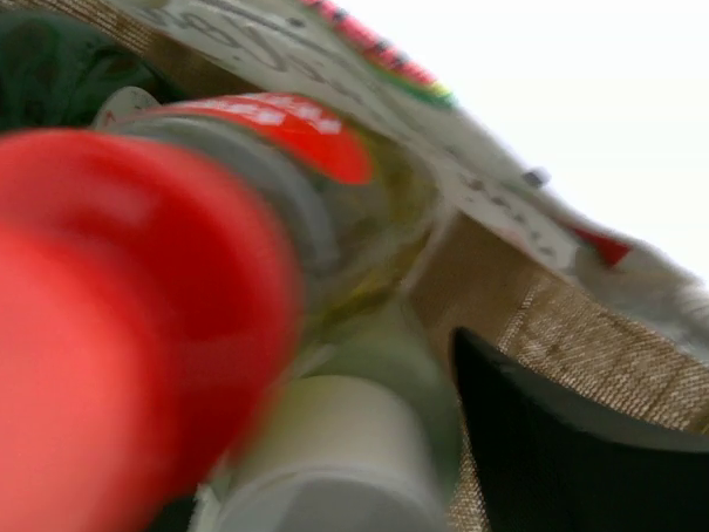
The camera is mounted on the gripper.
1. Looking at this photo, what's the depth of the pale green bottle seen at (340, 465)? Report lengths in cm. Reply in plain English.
From the lens, the pale green bottle seen at (340, 465) is about 8.1 cm away.
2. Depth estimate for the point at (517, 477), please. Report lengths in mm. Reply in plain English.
The estimated depth of the point at (517, 477) from the camera is 76 mm.
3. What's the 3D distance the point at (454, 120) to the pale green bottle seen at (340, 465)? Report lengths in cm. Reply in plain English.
The estimated distance from the pale green bottle seen at (340, 465) to the point at (454, 120) is 6.1 cm.
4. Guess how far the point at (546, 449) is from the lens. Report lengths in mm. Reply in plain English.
The point at (546, 449) sits 66 mm from the camera.
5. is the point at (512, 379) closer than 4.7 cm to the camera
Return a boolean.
false
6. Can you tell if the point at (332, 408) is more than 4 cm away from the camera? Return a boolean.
true
